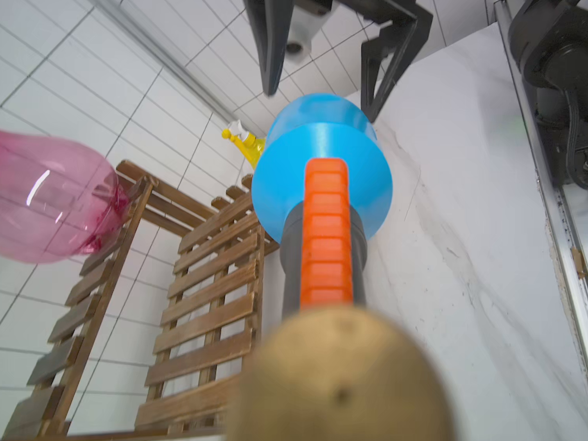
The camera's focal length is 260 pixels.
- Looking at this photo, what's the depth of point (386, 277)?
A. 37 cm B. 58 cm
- A.
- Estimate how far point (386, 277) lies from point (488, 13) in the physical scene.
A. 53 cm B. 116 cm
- A.
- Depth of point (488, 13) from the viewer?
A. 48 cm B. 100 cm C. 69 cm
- A.
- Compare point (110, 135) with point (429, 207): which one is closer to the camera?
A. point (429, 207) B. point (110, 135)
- A.
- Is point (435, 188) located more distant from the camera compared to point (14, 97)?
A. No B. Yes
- A.
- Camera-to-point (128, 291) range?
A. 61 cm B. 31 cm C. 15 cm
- A.
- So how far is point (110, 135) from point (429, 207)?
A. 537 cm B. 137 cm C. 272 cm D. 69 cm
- D.
